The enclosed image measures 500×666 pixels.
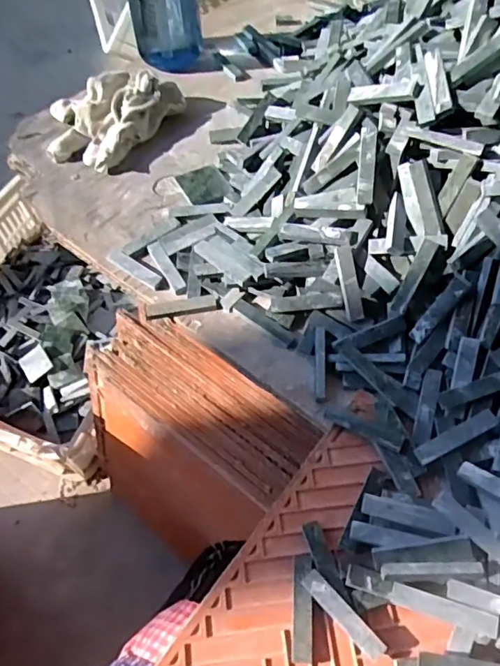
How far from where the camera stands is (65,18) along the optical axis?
145.9cm

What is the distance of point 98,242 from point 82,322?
43.3 centimetres

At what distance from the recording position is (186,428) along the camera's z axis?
60.7cm

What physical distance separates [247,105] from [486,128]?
0.991ft

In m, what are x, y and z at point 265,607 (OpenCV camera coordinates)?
(0.010, 0.188, 0.364)

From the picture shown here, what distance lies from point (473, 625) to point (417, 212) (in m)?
0.300

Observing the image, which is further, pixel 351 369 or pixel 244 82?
pixel 244 82

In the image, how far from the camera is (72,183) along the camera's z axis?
544mm

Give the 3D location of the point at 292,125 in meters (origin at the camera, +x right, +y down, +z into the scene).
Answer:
(0.042, -0.208, 0.533)

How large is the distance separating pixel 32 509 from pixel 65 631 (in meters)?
0.182

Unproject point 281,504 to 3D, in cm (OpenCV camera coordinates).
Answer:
(2.4, 12.7, 39.3)

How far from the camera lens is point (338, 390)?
0.439 meters

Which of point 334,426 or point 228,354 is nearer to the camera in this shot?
point 334,426

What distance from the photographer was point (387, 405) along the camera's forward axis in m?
0.420

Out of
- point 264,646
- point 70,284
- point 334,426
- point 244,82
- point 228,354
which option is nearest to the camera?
point 264,646

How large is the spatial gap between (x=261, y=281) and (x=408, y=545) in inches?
9.45

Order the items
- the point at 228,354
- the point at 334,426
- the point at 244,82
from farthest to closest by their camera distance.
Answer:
the point at 244,82, the point at 228,354, the point at 334,426

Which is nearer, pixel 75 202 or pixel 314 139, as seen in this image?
pixel 314 139

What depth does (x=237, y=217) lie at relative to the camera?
1.711ft

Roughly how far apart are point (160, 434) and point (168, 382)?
0.202 feet

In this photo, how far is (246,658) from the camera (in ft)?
1.141

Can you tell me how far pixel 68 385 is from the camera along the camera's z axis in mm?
877

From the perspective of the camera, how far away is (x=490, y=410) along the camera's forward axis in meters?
0.398
